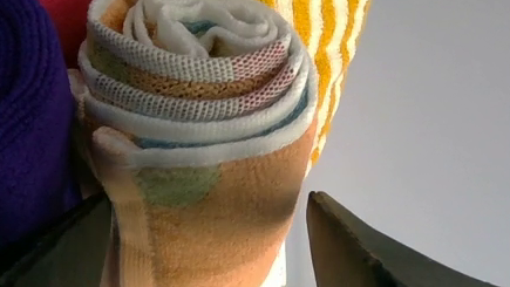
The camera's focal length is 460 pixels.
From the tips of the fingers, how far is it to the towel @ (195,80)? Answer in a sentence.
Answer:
The towel @ (195,80) is located 5.1 centimetres from the end effector's fingertips.
